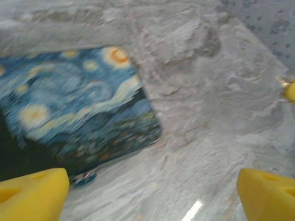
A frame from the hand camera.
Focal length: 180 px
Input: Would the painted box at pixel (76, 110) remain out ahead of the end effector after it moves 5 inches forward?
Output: No
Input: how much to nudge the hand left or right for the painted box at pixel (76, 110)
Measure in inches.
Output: Left: 2.7 inches
